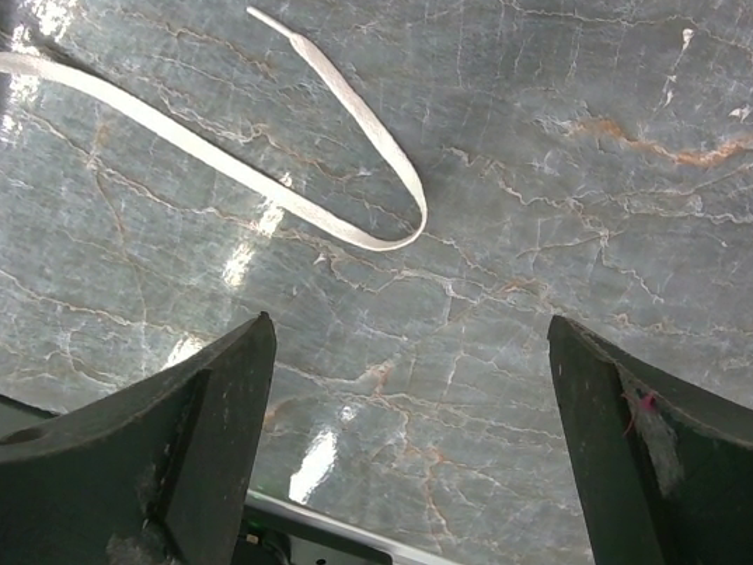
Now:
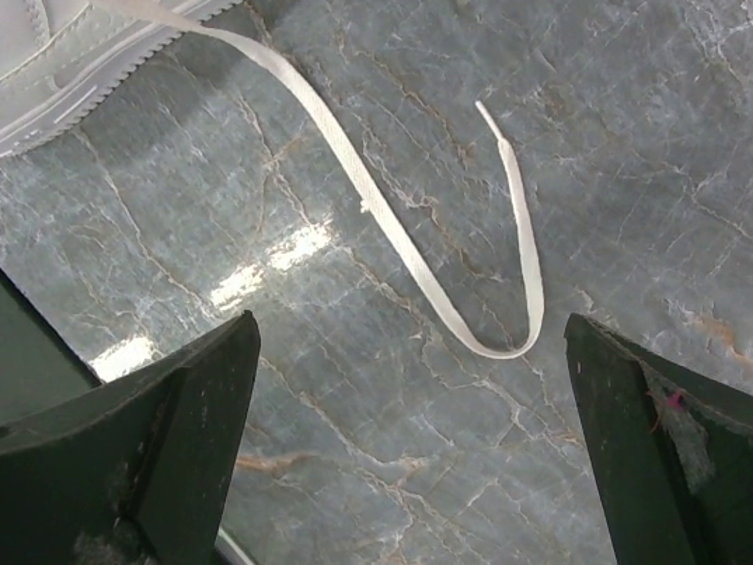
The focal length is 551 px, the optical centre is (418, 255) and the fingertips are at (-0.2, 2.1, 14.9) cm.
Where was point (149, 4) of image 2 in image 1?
out of view
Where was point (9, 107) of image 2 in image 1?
out of view
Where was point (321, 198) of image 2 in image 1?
[158, 173]
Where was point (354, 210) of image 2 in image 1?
[195, 171]
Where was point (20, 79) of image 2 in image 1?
out of view
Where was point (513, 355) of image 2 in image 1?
[415, 235]
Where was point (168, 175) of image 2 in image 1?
[7, 217]
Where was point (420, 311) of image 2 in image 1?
[311, 235]
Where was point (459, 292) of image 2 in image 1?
[335, 202]
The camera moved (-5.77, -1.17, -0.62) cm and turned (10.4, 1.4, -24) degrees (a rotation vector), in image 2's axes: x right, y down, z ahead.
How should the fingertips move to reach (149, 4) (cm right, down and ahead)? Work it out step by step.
Match in image 1: out of view, so can't triangulate
Depth ≈ 17.0 cm
Right of the camera = (x - centre x) · depth / focal length = (149 - 418) · 17.0 / 551 = -8.3 cm
Down from the camera = (y - centre y) · depth / focal length = (4 - 255) · 17.0 / 551 = -7.7 cm
From the fingertips = (right, down, depth) - fingertips = (-8.3, -7.7, 17.0) - (-0.2, 2.1, 14.9) = (-8.1, -9.8, 2.1) cm
Would closing now pinch that exact spot? no
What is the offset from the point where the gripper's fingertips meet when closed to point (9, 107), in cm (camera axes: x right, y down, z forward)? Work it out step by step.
Match in image 1: out of view, so can't triangulate
Depth ≈ 17.3 cm
Right of the camera ≈ -13.1 cm
Down from the camera ≈ -4.7 cm
From the fingertips = (right, down, depth) - fingertips = (-13.1, -4.7, 17.3) - (-0.2, 2.1, 14.9) = (-12.9, -6.8, 2.4) cm
Would closing now pinch that exact spot? no
